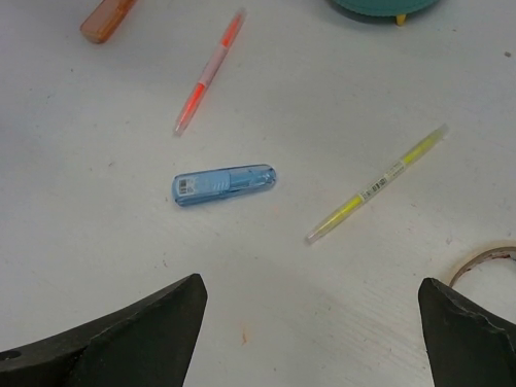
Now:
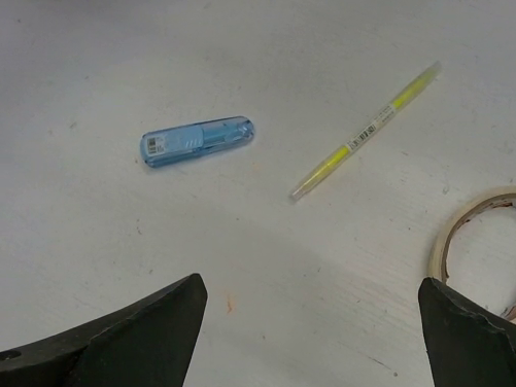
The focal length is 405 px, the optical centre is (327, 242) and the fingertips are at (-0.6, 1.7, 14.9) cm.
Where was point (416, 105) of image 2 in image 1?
[424, 161]
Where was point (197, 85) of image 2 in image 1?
[226, 134]
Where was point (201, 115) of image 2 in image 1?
[228, 161]
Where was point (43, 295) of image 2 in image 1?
[71, 318]
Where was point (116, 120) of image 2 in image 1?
[151, 162]
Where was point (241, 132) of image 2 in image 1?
[264, 178]
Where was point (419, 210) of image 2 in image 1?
[424, 258]
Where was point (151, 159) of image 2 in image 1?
[181, 198]
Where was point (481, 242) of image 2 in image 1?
[481, 290]
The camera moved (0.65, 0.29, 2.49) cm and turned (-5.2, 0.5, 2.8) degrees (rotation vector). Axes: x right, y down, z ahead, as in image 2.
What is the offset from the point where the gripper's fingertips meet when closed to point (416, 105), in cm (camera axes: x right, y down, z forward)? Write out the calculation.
Match in image 1: (424, 161)
Lens distortion: small, but the parallax is too slight for a reliable depth
Estimated depth ≈ 30.7 cm
Right of the camera = (x − centre x) × depth ÷ focal length = (416 − 327) × 30.7 ÷ 405 = 6.7 cm
Down from the camera = (y − centre y) × depth ÷ focal length = (105 − 242) × 30.7 ÷ 405 = -10.4 cm
Offset = (right, down, depth) − fingertips = (6.7, -10.4, 30.7) − (-0.6, 1.7, 14.9) = (7.3, -12.1, 15.8) cm
Would closing now pinch that exact spot? no
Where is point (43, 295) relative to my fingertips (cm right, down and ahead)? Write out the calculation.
Match in image 1: (71, 318)
Lens distortion: small
With the camera's turn undone = (71, 318) rotated by (5.2, -0.5, -2.8) degrees = (73, 293)
Disparity in x = 73 − 43 = 30 px
Pixels from centre = 73 − 327 = -254 px
Depth = (focal length × move right − pixels from centre × move ahead) ÷ disparity = (405 × 0.65 − (-254) × 2.49) ÷ 30 = (263.25 − (-632.46)) ÷ 30 = 895.71 ÷ 30 = 29.9 cm
Right of the camera ≈ -21.3 cm
Down from the camera ≈ 4.0 cm
Offset = (right, down, depth) − fingertips = (-21.3, 4.0, 29.9) − (-0.6, 1.7, 14.9) = (-20.7, 2.3, 15.0) cm
Would closing now pinch that exact spot? no
